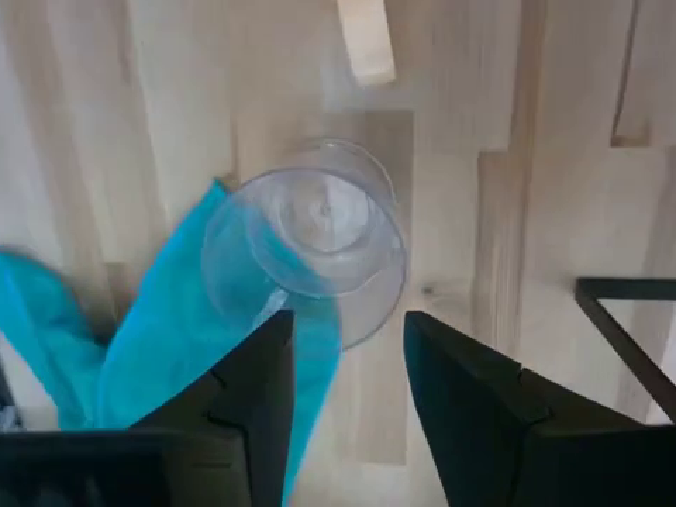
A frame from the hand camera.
Give the 3D distance separating the teal cloth seen at [116, 351] and the point at [641, 69]. (in millimetres) Digits only. 290
How far does the teal cloth seen at [116, 351] lie from the point of view of this shot (millimetres)? Digits only. 250
Which is closer: the point at [165, 147], the point at [641, 69]? point at [641, 69]
The point at [593, 182] to the point at [434, 41], how far (millimetres)? Digits only. 99
How far into the scene is the point at [504, 230], counting from the camera (millimetres)? Digits only. 231
